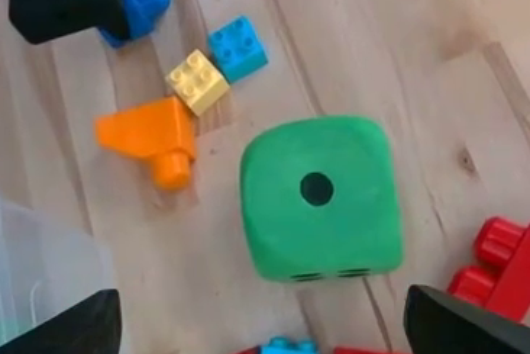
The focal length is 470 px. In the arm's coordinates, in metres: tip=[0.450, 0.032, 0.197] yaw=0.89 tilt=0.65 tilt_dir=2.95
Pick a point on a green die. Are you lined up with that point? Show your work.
Green die: pixel (319, 198)
Going straight down, the gripper lands at: (352, 324)
Offset right in the image ≈ -0.006 m
Offset up in the image ≈ 0.061 m
Image right, in the arm's axes = (cos(yaw), sin(yaw)) = (cos(0.89), sin(0.89)) = (0.629, 0.777)
Image up, in the arm's axes = (-sin(yaw), cos(yaw)) = (-0.777, 0.629)
Move = offset right × image right + offset up × image up = -0.006 × (0.629, 0.777) + 0.061 × (-0.777, 0.629) = (-0.051, 0.034) m
Target = tip + move = (0.450, 0.032) + (-0.051, 0.034) = (0.399, 0.066) m
Length of the move = √((-0.051)² + 0.034²) = 0.061 m
Lined up (within 0.02 m)? 0.061 ≥ 0.02, so no
